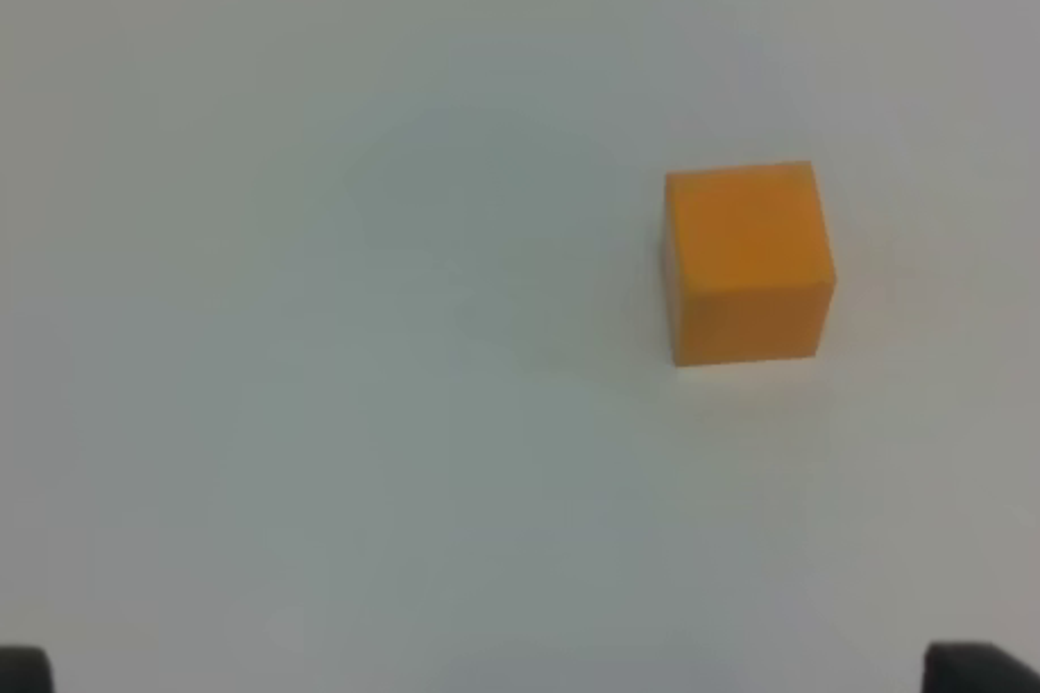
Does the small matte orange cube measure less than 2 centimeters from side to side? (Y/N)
N.
